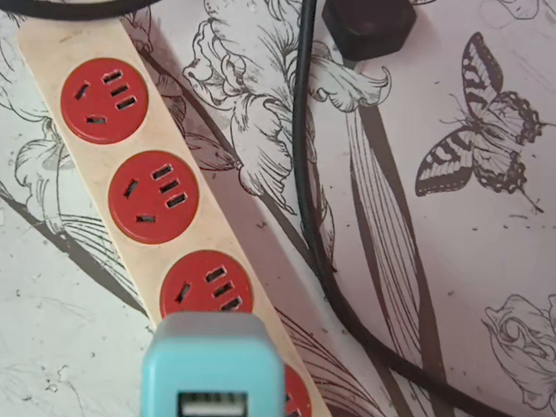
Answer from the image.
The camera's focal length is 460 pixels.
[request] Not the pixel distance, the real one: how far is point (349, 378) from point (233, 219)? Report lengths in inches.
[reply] 3.4 in
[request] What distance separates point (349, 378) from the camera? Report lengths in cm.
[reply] 22.4 cm
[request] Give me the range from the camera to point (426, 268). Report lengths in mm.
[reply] 244 mm
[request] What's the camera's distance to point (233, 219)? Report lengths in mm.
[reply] 223 mm
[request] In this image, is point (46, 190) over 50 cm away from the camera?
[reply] no
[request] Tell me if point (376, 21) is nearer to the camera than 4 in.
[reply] no
